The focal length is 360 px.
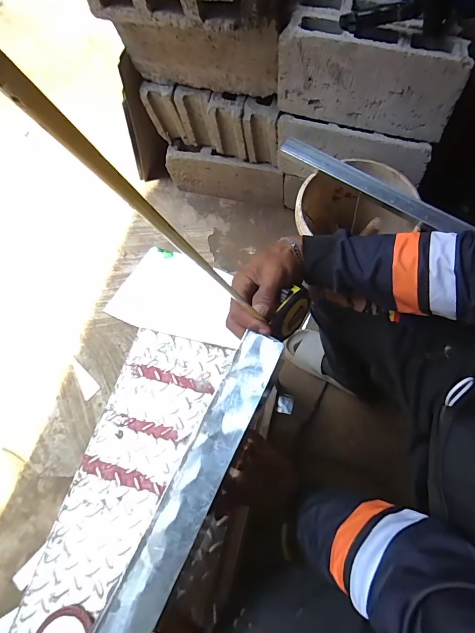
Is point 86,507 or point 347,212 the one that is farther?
point 347,212

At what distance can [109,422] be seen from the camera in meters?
0.764

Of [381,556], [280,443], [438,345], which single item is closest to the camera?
[381,556]

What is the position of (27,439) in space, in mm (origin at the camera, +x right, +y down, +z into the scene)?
(-538, 312, 1096)

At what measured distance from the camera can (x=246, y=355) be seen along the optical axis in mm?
425

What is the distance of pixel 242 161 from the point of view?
1073 mm

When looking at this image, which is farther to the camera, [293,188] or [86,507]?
[293,188]

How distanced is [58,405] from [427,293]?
3.389 feet

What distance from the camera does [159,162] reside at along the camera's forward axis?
123.4cm

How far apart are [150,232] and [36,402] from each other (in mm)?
597

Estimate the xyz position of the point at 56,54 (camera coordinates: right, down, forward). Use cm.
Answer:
(-88.0, -132.1, 180.2)

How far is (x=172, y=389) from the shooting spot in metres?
0.766

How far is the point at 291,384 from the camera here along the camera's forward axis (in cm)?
102.1

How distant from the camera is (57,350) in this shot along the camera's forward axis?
119.8cm

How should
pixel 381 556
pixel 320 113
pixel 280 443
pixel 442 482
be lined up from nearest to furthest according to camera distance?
pixel 381 556, pixel 442 482, pixel 320 113, pixel 280 443

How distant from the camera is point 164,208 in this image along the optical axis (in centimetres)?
129.2

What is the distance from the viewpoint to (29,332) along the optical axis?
3.942 feet

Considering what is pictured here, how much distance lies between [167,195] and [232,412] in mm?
1085

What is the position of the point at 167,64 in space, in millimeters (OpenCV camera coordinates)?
(-173, -652, 887)

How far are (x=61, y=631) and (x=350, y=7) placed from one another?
50.73 inches

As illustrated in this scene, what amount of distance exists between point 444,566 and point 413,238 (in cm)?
32.1

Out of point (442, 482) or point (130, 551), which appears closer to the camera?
point (442, 482)

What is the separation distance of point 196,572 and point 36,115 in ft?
2.299
